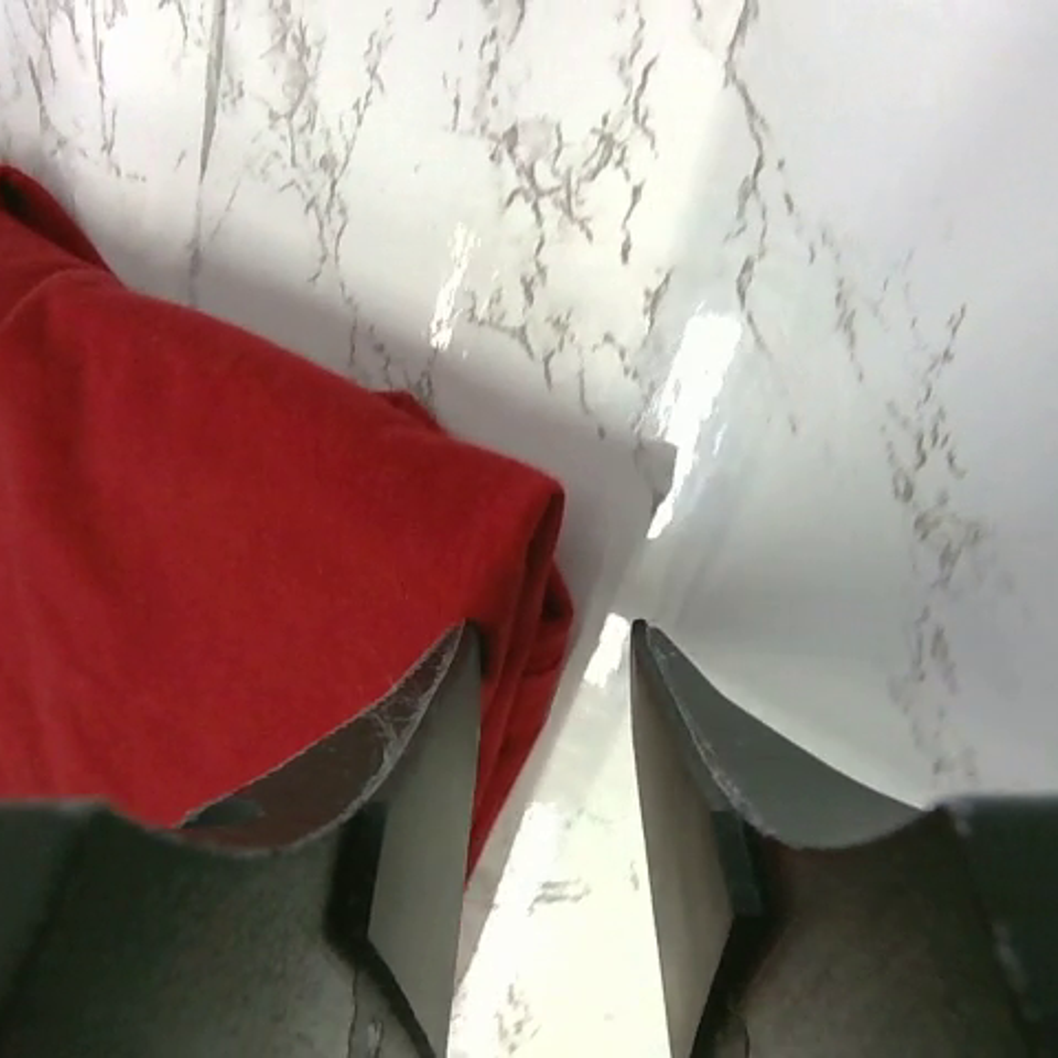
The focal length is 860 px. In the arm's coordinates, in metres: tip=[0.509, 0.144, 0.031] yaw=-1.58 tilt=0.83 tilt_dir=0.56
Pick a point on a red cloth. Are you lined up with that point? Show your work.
Red cloth: at (184, 545)
Going straight down, the gripper lands at: (587, 631)
Gap right in the image ≈ -0.085 m
Gap up in the image ≈ 0.012 m
Image right, in the arm's axes = (cos(yaw), sin(yaw)) = (cos(-1.58), sin(-1.58)) = (-0.009, -1.000)
Image up, in the arm's axes = (-sin(yaw), cos(yaw)) = (1.000, -0.009)
Move = gap right * image right + gap up * image up = -0.085 * (-0.009, -1.000) + 0.012 * (1.000, -0.009) = (0.013, 0.085) m
Target = tip + move = (0.509, 0.144) + (0.013, 0.085) = (0.522, 0.229) m
Distance to move = sqrt(0.013^2 + 0.085^2) = 0.086 m
Lined up (within 0.02 m)? 0.086 >= 0.02, so no
